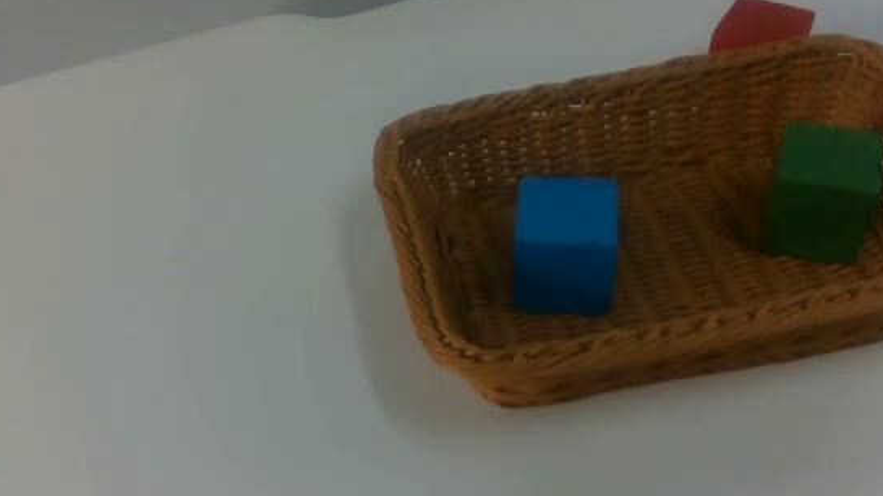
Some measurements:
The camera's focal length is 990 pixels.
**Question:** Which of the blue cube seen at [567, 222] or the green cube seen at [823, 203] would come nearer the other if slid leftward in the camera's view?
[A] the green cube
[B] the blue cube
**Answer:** A

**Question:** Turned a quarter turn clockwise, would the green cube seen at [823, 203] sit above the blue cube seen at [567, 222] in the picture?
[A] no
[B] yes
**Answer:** A

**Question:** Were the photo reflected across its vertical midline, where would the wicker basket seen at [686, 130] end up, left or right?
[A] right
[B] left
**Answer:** B

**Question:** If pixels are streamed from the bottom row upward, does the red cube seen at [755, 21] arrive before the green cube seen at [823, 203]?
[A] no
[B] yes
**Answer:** A

